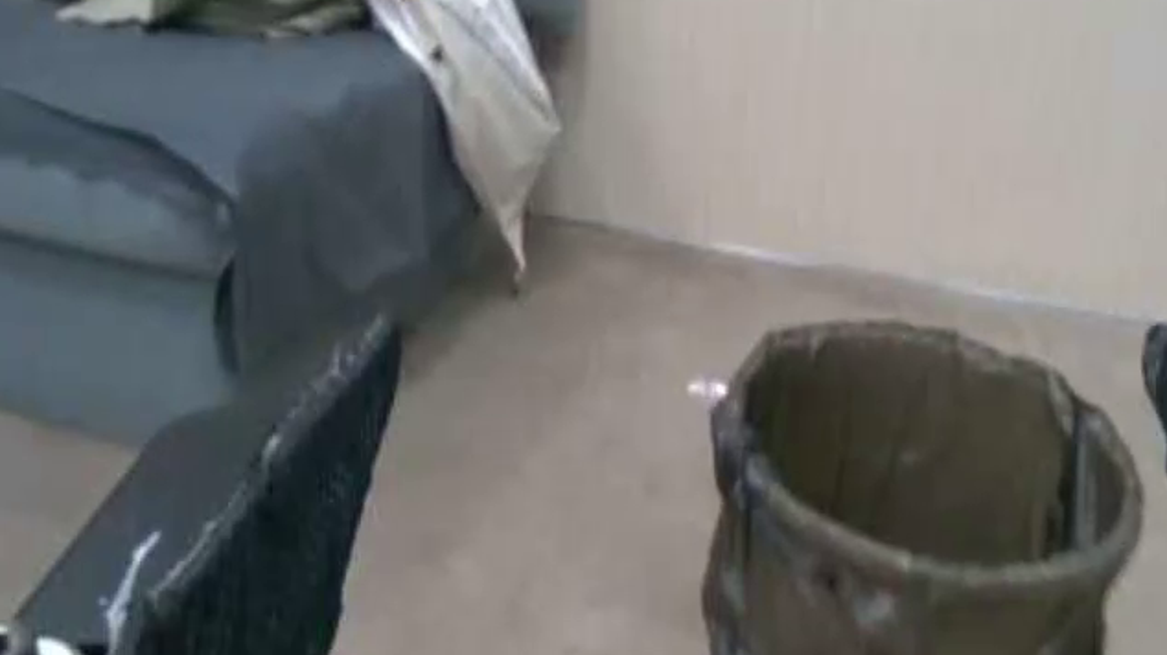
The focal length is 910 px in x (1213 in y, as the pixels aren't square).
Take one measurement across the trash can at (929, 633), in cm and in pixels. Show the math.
Physical size ≈ 23.0 cm
Opposite edges: (706, 624), (1105, 641)
Size in pixels = √((1105 − 706)² + (641 − 624)²) = 399 px
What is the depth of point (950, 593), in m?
0.439
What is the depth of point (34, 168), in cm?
82.5
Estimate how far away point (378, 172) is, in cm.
99.4
